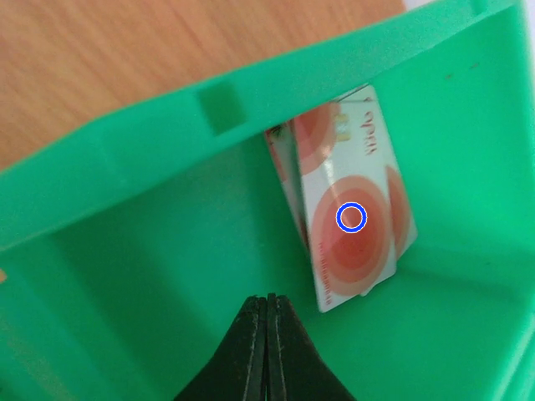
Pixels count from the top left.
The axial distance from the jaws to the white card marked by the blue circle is 5.4 centimetres.
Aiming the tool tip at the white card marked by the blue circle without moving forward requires 3.6 centimetres to the right and 0.2 centimetres up.
